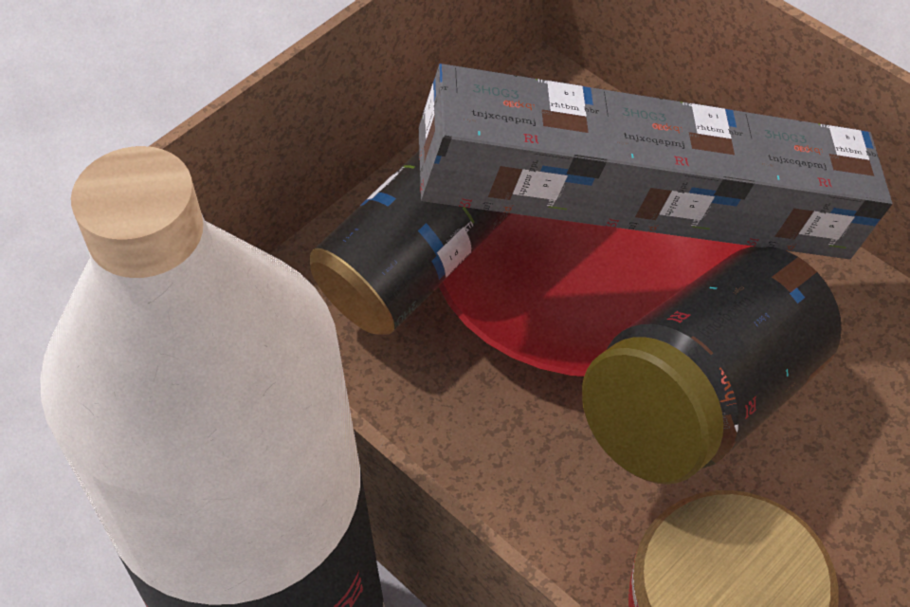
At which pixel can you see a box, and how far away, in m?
[647,164], 0.558 m

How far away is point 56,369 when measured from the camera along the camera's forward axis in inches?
15.07

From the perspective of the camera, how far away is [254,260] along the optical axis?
1.244ft

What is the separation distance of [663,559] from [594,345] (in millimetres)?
132

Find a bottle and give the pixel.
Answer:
(205, 404)

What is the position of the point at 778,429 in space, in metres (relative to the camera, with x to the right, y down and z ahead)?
(0.154, 0.060, 0.644)

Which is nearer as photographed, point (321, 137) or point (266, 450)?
point (266, 450)

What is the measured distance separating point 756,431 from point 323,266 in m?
0.219

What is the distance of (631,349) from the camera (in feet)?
1.752

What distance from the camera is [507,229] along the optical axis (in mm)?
710

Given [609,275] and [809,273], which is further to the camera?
[609,275]

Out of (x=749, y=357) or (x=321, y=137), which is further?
(x=321, y=137)

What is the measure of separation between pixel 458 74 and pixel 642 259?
18.1 cm

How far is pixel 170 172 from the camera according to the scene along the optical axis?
34.0 centimetres

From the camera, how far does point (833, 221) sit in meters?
0.590

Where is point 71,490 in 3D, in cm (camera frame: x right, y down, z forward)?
(-18.0, 8.8, 63.9)

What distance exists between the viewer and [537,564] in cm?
60.8

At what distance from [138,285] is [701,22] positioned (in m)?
0.422

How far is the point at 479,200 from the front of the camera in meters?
0.570
